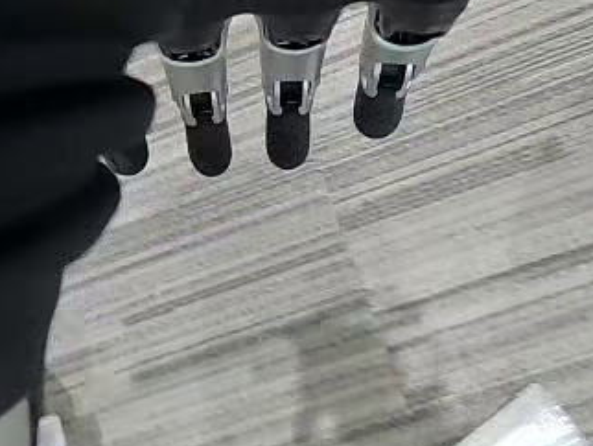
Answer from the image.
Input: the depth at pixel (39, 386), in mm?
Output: about 77 millimetres
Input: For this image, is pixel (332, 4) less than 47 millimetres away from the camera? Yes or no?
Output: no
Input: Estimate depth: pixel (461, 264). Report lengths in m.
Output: about 0.576 metres
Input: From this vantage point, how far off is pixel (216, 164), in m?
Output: about 0.269 metres
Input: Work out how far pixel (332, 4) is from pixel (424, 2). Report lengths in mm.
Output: about 16 millimetres
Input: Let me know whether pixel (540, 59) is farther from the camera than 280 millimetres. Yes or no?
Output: yes
